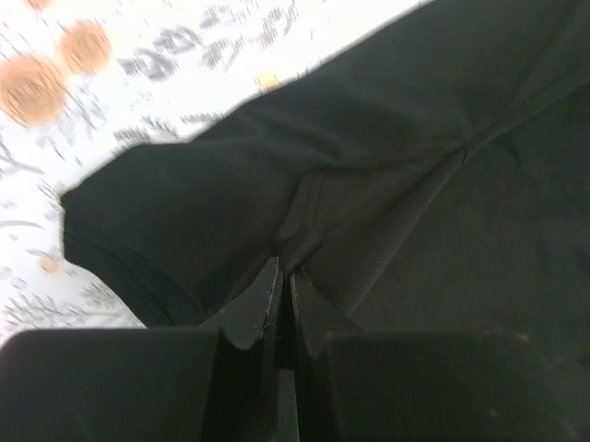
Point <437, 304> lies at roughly 23.6 cm from the camera.
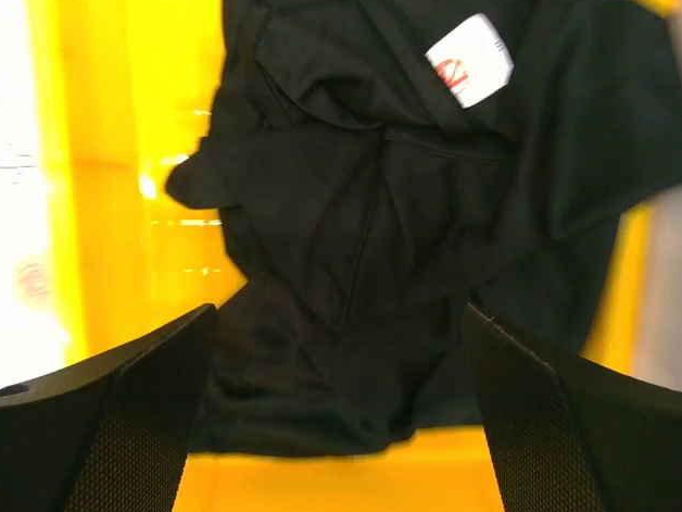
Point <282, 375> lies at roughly 23.2 cm from the camera.
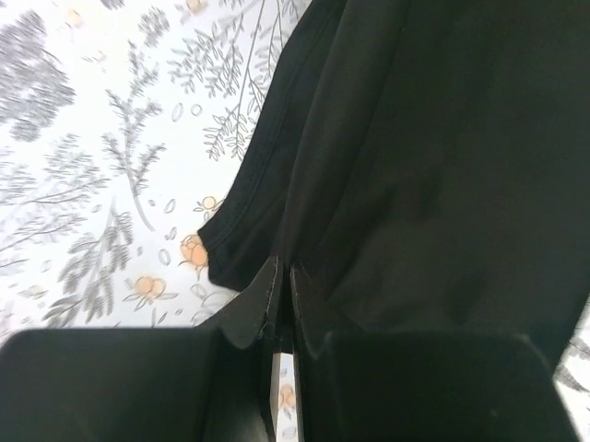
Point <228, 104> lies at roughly 21.3 cm from the camera.
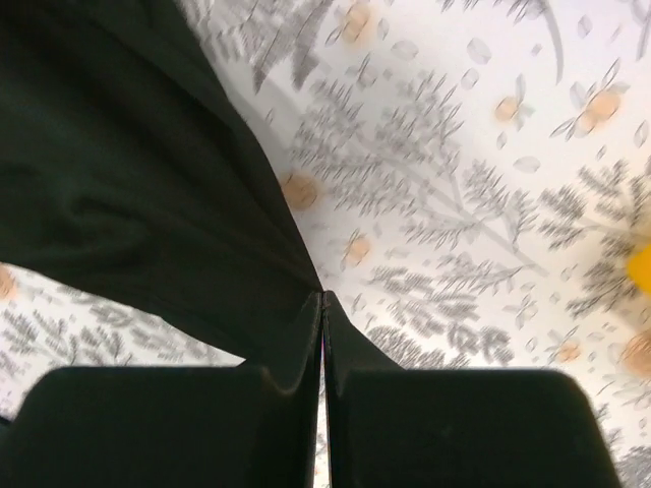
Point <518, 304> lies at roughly 22.7 cm from the camera.
